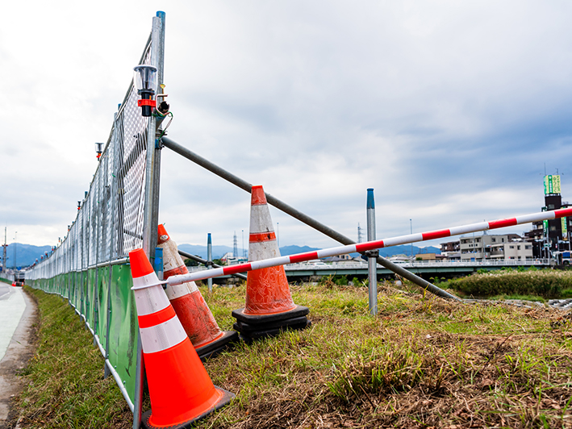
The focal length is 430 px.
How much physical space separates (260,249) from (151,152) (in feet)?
5.44

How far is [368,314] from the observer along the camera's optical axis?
4.95m

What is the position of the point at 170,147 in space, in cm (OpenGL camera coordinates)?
(-131, 76, -485)

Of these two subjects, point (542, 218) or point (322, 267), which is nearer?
point (542, 218)

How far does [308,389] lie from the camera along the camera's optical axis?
2661 millimetres

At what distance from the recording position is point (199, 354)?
414cm

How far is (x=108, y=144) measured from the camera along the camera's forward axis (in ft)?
21.3

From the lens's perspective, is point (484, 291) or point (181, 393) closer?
point (181, 393)

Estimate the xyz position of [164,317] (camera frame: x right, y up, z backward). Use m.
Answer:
(-0.87, -0.74, -3.06)

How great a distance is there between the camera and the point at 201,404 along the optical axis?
9.68 ft

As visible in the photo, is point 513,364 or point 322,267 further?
point 322,267

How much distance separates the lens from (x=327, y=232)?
5758 mm

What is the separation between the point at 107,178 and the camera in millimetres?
6439

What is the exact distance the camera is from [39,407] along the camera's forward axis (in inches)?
178

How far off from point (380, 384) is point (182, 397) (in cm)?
137

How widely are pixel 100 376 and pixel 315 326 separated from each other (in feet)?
8.75

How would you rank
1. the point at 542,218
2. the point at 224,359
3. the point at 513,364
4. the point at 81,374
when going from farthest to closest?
the point at 81,374 → the point at 224,359 → the point at 542,218 → the point at 513,364

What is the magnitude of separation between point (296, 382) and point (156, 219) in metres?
1.84

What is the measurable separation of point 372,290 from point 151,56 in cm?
342

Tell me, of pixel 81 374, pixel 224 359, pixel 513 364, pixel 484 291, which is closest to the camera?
pixel 513 364

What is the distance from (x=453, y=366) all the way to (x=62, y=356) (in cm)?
605

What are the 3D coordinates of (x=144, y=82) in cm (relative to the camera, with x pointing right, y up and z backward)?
(-116, 107, -347)

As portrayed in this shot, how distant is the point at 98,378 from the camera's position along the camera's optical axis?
494 centimetres
